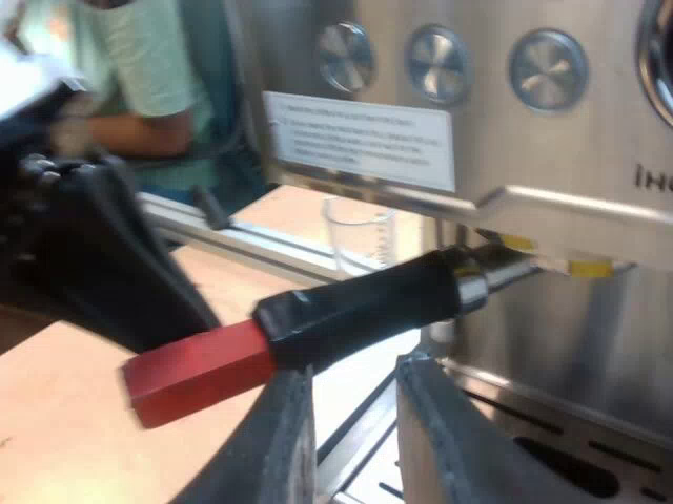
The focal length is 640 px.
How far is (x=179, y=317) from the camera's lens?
224 mm

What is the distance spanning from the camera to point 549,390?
357 mm

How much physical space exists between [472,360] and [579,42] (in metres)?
0.251

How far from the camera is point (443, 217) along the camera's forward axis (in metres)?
0.208

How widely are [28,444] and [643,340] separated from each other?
1.316 feet

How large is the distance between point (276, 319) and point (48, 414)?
337 millimetres

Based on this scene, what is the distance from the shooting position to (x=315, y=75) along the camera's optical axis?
20.6 centimetres

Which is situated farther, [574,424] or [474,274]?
[574,424]

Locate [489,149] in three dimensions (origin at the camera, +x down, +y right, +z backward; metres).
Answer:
(-0.033, 0.041, -0.185)

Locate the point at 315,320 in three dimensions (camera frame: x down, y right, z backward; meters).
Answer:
(0.020, -0.010, -0.222)

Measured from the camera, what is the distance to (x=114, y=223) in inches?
8.14

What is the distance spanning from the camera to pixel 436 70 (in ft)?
0.594

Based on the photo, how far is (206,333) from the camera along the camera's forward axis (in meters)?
0.222

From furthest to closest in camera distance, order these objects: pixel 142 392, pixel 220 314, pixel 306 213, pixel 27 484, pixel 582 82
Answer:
pixel 306 213
pixel 220 314
pixel 27 484
pixel 142 392
pixel 582 82

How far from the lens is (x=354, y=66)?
0.642ft

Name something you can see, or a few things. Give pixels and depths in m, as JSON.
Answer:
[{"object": "machine", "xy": [547, 158], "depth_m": 0.176}]

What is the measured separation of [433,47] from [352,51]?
1.08 inches

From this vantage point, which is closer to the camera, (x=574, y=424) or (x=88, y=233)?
(x=88, y=233)
